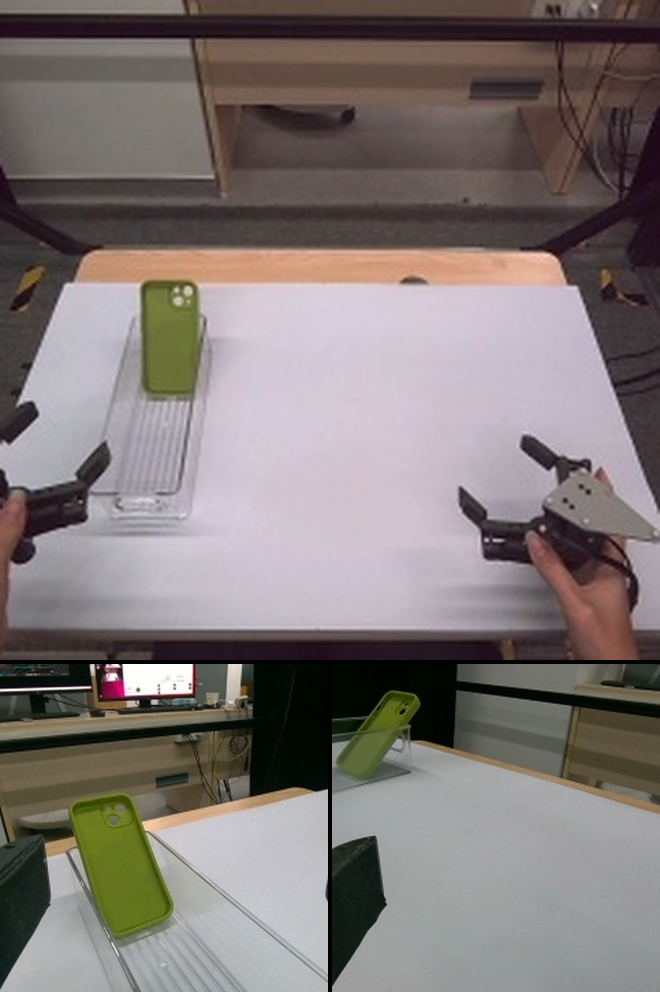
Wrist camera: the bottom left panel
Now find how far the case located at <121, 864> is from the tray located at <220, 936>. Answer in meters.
roughly 0.125 m
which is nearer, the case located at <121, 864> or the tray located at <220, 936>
The tray is closer to the camera.
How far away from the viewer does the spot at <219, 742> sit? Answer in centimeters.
Close to 174.6 cm.
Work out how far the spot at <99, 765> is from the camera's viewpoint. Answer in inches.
Estimated at 59.0 in.
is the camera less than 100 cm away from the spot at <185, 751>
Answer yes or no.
no
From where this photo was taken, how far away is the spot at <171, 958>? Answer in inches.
It's 10.6 in away.
